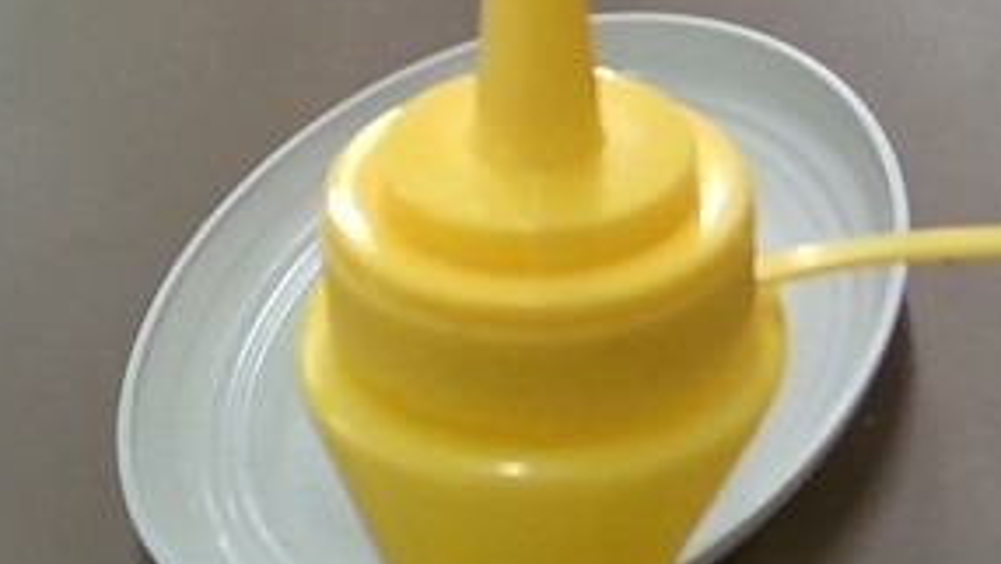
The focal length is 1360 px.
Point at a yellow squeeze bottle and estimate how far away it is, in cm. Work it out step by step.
Pixel: (540, 348)
Edge pixels: (331, 447), (781, 343)
Apparent span = sqrt((781 - 331)^2 + (447 - 343)^2) = 462 px
Physical span: about 3.9 cm
Depth = focal length * physical span / apparent span = 1360 * 3.9 / 462 = 11.5 cm
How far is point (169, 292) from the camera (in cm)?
35.5
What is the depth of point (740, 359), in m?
0.12
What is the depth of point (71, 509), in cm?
34.3
